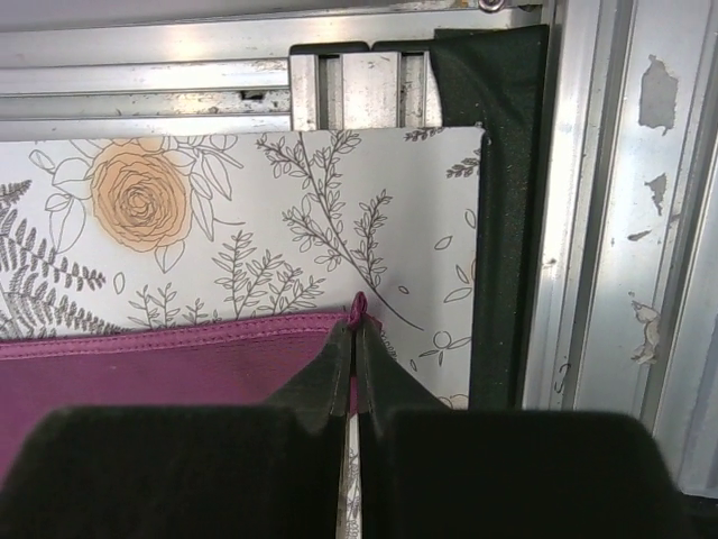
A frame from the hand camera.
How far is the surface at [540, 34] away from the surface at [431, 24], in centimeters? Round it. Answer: 3 cm.
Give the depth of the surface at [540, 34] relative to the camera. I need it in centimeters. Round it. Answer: 14 cm.
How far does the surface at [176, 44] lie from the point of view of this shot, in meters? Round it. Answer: 0.15 m.
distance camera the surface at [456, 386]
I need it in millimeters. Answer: 167 mm.
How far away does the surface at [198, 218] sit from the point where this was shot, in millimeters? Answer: 162 mm.
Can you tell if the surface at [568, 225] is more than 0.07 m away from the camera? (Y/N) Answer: Y.
